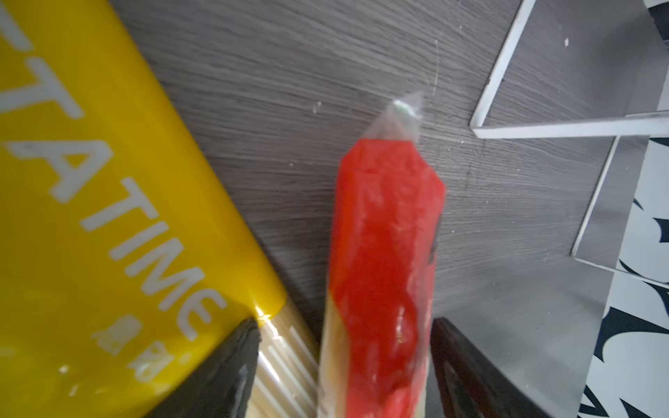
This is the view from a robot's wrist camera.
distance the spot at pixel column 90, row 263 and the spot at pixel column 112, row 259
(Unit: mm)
4 mm
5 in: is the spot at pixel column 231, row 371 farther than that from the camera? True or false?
False
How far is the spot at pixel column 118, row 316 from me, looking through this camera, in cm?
6.8 cm
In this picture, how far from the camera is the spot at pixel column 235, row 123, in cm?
9.5 cm
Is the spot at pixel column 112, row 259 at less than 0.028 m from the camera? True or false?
False
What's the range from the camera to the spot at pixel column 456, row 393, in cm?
7.8 cm
